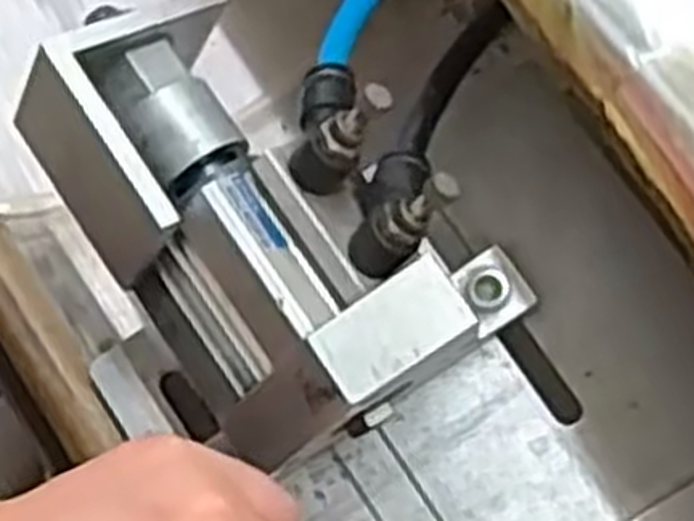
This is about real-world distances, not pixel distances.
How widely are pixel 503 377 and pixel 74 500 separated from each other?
14.3 centimetres

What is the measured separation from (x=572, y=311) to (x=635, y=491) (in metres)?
0.053

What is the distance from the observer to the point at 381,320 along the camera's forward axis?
29.6cm

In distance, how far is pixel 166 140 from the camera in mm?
334

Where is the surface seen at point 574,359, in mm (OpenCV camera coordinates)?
(63, 29, 359)

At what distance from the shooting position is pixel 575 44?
0.290m

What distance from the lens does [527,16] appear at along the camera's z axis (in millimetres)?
299

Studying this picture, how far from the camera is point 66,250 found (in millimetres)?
399

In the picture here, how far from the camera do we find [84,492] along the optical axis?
26.4 cm

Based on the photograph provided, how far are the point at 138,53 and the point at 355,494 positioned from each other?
0.140 metres

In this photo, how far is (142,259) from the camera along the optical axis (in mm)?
328

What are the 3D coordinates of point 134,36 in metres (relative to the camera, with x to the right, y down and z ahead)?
(-0.058, -0.061, 0.336)

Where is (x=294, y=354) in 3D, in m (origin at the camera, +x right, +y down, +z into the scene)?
(-0.013, 0.023, 0.303)

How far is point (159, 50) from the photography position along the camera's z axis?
0.349m

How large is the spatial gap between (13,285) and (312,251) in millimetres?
123

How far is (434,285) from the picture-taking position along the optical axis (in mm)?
297
